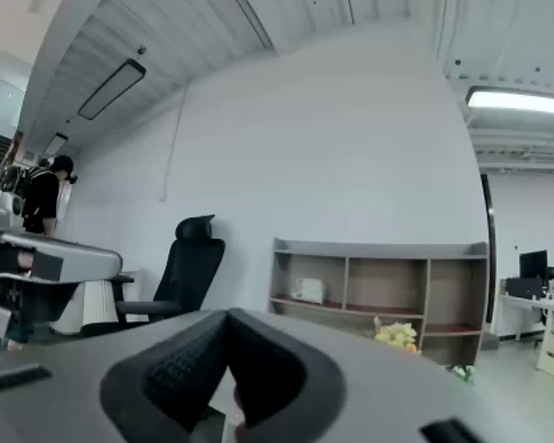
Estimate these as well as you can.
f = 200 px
The range from the camera to the pack at (310, 292) is 84 cm.
The surface at (215, 116) is at a depth of 137 cm.
Of the surface at (76, 278) and the surface at (106, 98), the shallower in depth is the surface at (76, 278).
The camera's distance to the surface at (67, 91) comes out to 131 cm.
